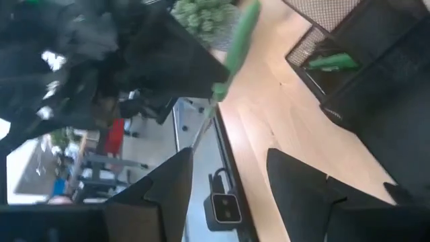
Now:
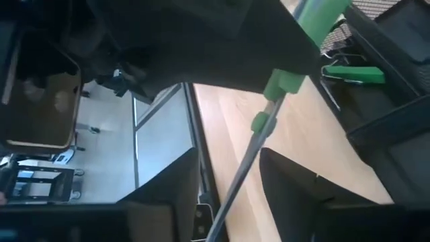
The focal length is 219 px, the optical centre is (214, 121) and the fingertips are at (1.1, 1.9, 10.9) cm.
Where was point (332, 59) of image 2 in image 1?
[313, 55]
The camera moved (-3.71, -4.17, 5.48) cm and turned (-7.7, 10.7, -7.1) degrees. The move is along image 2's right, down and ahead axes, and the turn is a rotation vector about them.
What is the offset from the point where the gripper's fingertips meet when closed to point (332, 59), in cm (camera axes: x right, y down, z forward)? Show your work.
In image 1: (313, 55)
Lens distortion: small
Corrected for the turn = (313, 55) rotated by (7.7, -10.7, 7.1) degrees = (279, 37)
Parallax in x = 279 - 332 = -53 px
Pixels from centre = 279 - 214 = 65 px
Depth = (focal length · move right - pixels from centre · move ahead) / parallax = (219 · (-3.71) - 65 · 5.48) / (-53) = (-812.49 - 356.2) / (-53) = -1168.69 / (-53) = 22.1 cm
Right of the camera = (x - centre x) · depth / focal length = (332 - 214) · 22.1 / 219 = 11.9 cm
Down from the camera = (y - centre y) · depth / focal length = (59 - 121) · 22.1 / 219 = -6.3 cm
From the fingertips = (right, down, depth) - fingertips = (11.9, -6.3, 22.1) - (1.1, 1.9, 10.9) = (10.8, -8.2, 11.2) cm
Between the fingers? no
